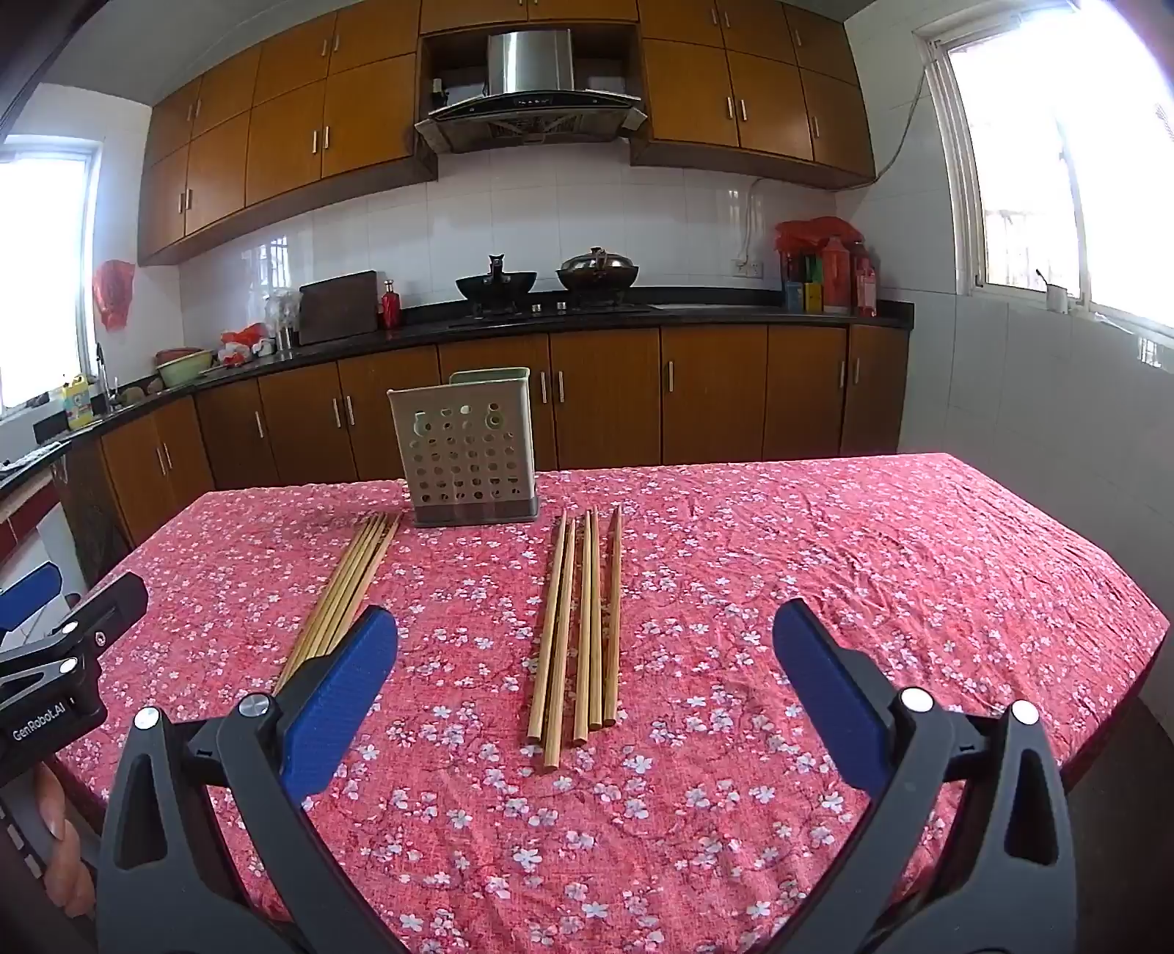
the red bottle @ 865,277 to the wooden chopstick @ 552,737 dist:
2.005 metres
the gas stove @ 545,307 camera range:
1.642 metres
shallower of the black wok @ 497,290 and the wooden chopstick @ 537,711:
the wooden chopstick
